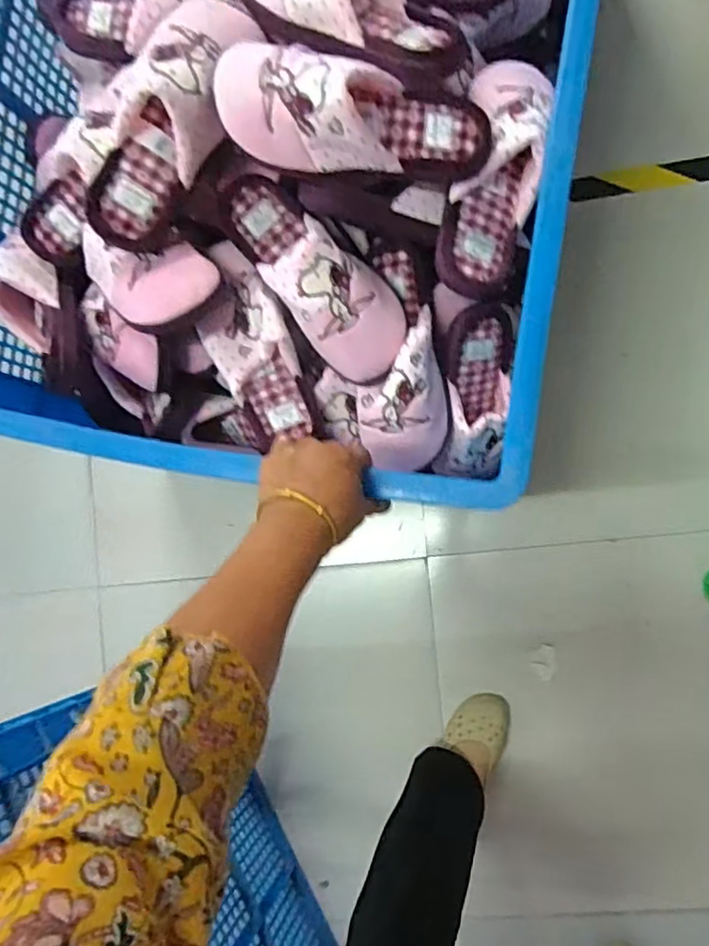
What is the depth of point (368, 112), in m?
0.50
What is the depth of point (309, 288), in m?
0.58
